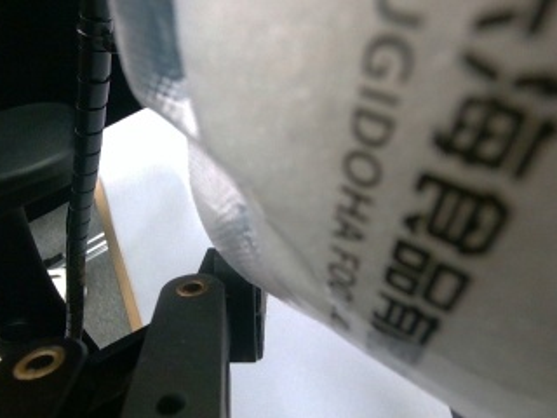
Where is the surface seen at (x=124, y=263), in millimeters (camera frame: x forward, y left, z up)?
(267, 107, -38)

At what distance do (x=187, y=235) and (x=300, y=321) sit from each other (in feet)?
0.345

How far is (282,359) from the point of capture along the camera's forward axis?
196 millimetres

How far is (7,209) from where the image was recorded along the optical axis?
20.7 cm

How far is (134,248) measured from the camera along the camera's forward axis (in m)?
0.273

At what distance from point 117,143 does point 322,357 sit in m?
0.274

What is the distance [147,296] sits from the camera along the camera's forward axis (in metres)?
0.245

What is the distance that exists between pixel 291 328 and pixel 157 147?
210 millimetres

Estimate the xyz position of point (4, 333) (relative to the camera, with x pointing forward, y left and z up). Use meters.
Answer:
(0.285, 0.204, -0.093)

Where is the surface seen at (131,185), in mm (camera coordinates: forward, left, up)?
(315, 121, 19)

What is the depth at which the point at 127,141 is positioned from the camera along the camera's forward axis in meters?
0.352

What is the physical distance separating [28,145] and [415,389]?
0.240 meters

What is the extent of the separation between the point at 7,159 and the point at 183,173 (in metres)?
0.121

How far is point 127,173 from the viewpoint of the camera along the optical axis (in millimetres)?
325

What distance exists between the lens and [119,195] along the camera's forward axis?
12.25 inches

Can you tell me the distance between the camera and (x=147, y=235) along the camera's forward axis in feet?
0.907

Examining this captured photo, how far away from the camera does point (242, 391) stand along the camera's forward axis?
0.193 metres

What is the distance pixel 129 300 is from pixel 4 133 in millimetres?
125

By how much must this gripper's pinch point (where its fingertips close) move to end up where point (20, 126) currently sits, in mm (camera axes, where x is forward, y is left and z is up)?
(117, 167, 56)
